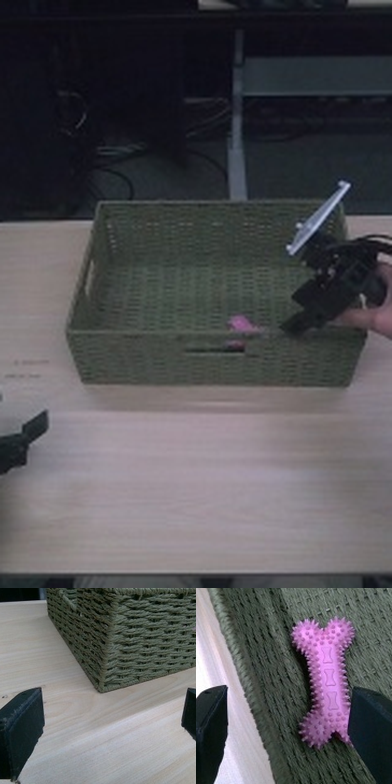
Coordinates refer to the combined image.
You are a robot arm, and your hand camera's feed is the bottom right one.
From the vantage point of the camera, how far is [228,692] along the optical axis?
0.24 m

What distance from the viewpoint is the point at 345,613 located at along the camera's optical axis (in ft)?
0.82

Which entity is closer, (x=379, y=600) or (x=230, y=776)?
(x=230, y=776)

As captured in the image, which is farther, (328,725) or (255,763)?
(255,763)

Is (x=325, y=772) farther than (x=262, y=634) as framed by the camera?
No

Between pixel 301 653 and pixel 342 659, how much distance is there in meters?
0.04

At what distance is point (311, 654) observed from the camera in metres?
0.21

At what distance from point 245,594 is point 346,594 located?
107mm

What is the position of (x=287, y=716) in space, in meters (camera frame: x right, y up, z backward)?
(-0.006, -0.030, -0.230)

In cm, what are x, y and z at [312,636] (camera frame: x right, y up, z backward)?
(1.6, 4.5, -21.4)

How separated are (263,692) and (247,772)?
8.0 cm

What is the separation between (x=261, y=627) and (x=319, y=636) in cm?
6.8

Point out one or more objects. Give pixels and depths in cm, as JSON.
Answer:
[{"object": "pink spiked bone toy", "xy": [326, 683], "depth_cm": 20.6}]

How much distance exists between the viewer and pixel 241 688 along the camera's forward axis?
238 mm

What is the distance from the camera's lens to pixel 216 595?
12.6 centimetres

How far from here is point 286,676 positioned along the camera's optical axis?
23.7 cm

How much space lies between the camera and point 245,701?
0.776 feet

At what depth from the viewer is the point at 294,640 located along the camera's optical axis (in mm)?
217
